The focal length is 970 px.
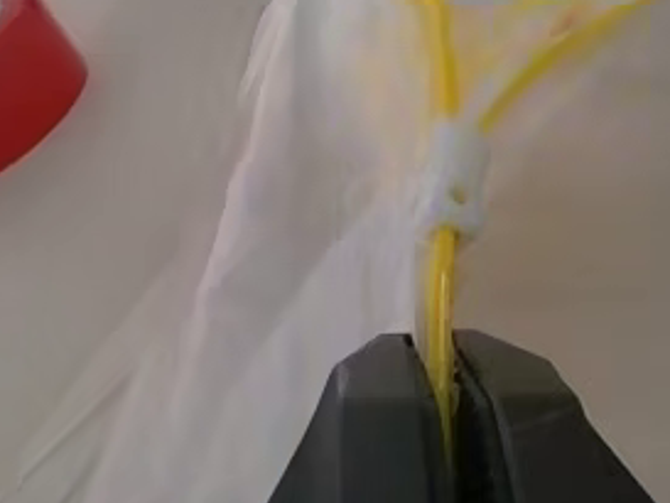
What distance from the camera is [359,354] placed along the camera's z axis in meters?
0.09

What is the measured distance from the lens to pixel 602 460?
71 mm

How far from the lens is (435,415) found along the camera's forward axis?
0.255 feet

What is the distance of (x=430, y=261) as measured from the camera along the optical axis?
0.328ft
